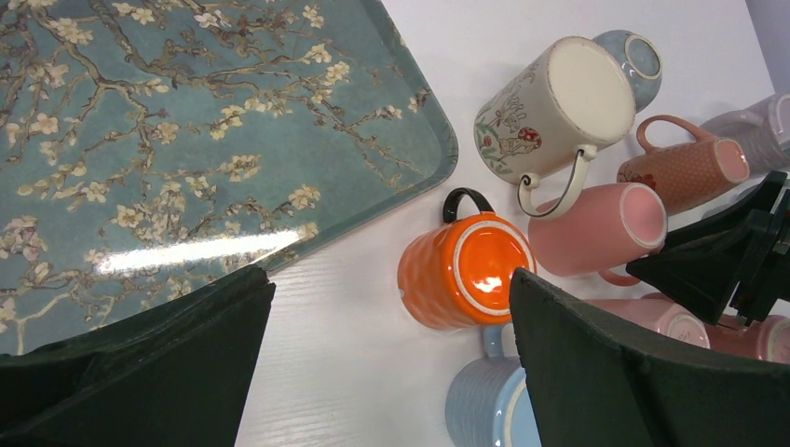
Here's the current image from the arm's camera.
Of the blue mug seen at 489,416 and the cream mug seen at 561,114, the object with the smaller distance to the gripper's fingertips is the blue mug.
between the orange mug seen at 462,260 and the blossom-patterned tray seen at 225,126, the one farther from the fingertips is the blossom-patterned tray.
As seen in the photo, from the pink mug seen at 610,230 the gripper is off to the left.
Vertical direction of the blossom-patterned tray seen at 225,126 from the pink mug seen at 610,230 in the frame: up
